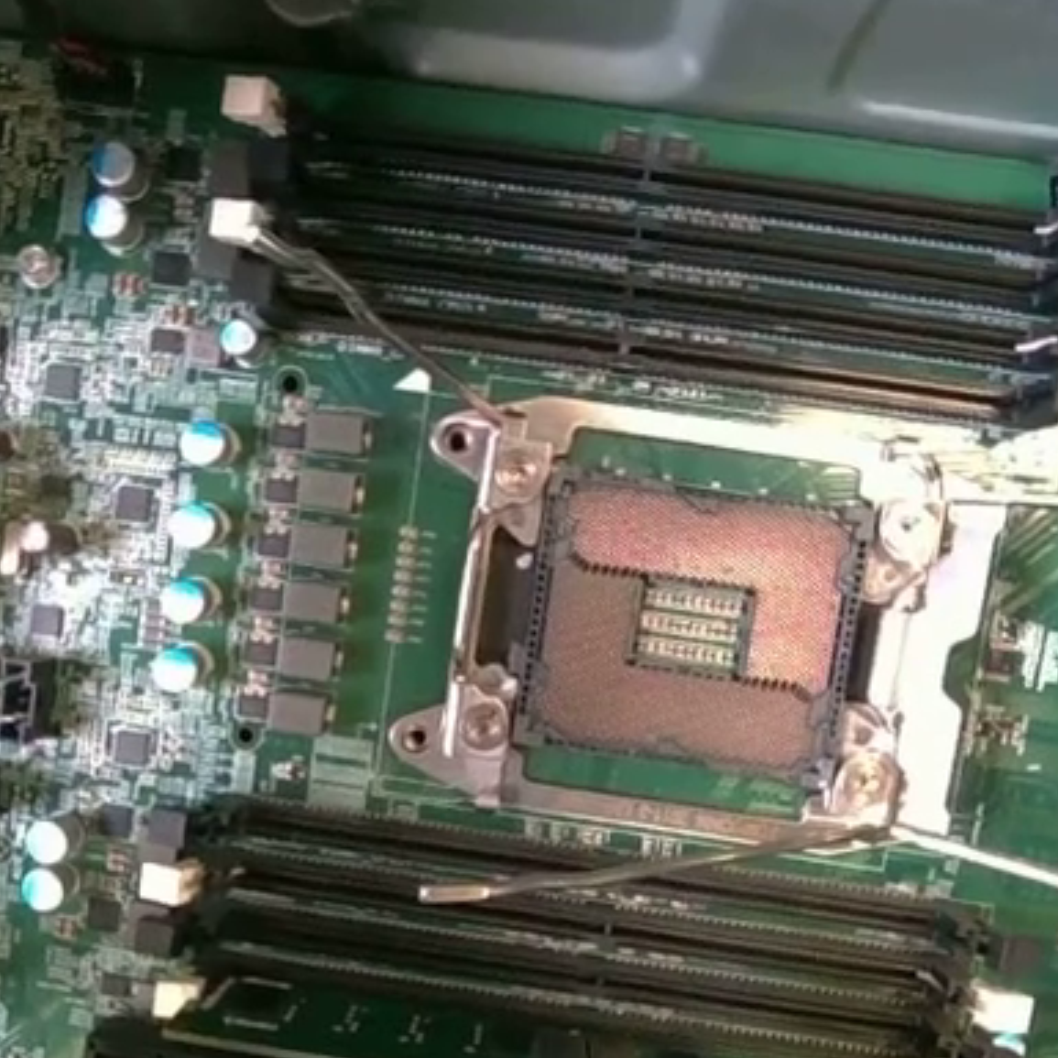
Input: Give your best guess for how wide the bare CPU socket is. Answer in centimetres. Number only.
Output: 5.8
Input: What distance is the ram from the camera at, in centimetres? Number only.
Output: 19.3
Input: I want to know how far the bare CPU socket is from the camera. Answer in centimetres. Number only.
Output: 20.1
